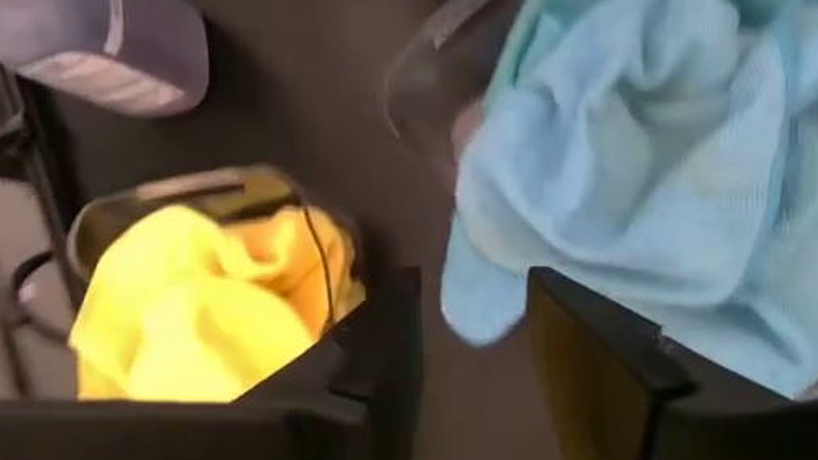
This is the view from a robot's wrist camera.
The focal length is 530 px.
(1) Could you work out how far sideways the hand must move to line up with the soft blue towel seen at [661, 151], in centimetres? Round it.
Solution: 9 cm right.
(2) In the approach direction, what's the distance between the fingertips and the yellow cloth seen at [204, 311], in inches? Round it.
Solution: 6 in.
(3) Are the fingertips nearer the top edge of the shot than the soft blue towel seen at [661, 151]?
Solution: No.
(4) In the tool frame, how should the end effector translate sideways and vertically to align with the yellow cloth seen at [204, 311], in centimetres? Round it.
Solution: 13 cm left / 10 cm down.
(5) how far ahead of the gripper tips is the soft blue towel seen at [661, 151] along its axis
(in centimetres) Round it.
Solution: 13 cm.
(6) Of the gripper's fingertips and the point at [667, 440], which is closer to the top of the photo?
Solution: The gripper's fingertips.
